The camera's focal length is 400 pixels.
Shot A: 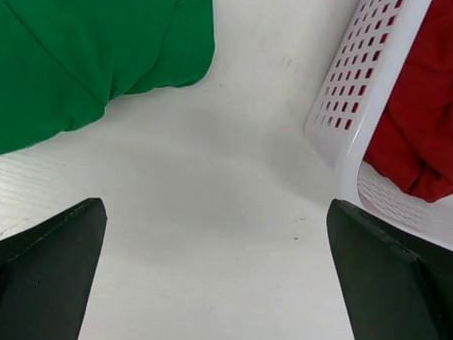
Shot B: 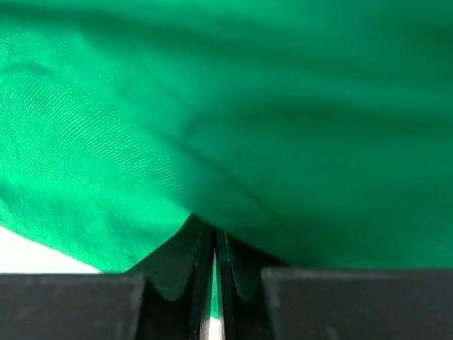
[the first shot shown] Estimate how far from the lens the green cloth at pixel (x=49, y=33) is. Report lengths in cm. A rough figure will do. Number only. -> 17
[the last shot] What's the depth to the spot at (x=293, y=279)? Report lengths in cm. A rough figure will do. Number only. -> 4
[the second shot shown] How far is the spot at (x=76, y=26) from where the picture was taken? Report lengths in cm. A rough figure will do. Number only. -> 12
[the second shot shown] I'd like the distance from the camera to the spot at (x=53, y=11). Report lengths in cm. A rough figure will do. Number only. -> 12
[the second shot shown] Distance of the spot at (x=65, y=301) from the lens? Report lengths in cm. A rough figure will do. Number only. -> 3
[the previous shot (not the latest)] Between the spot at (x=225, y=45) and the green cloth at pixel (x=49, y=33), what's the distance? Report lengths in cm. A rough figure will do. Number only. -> 13
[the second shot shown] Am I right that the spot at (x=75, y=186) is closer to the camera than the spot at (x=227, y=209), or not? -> no
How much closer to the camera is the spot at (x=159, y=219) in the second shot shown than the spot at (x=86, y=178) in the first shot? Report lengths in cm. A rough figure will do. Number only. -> 10
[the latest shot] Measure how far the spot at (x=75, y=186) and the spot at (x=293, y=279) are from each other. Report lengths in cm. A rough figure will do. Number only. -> 14
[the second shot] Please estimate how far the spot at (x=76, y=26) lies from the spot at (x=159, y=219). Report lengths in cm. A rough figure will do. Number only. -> 8
